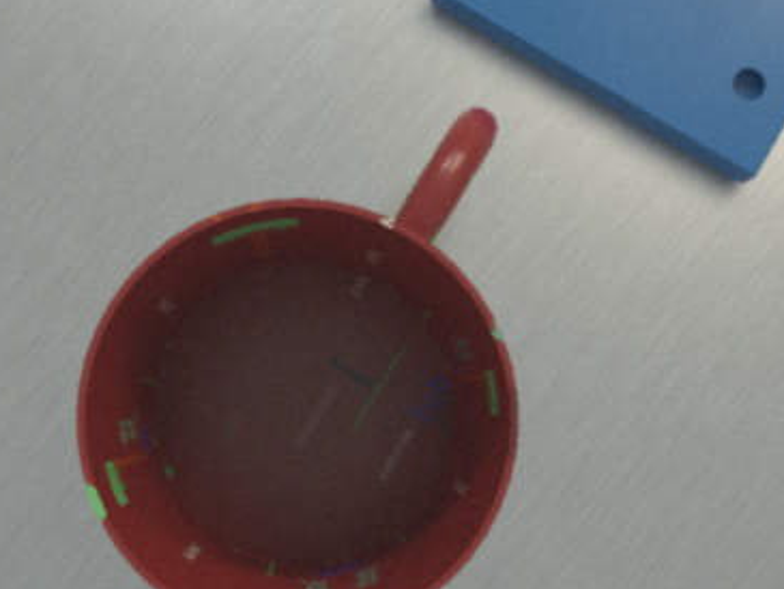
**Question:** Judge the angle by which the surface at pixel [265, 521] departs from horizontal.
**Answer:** ~0°

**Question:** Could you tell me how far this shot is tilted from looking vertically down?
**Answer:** ~6°

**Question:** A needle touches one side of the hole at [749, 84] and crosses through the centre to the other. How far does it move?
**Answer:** ~1 centimetre

